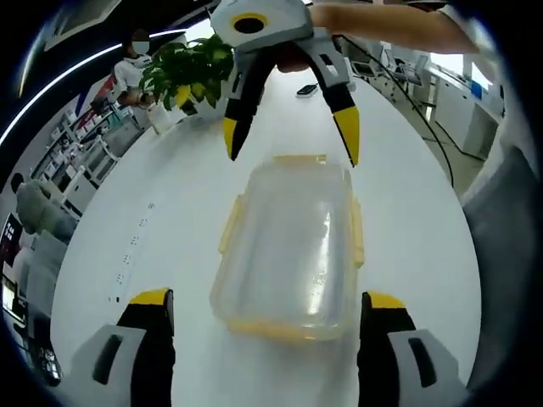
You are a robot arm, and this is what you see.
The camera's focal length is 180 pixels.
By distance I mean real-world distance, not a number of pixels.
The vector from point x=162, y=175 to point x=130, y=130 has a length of 2427 millimetres.
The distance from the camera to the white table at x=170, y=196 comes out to 334 millimetres.
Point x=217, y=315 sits 178 millimetres from the camera.
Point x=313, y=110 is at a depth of 418 millimetres.
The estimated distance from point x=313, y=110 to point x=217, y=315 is 492 millimetres.
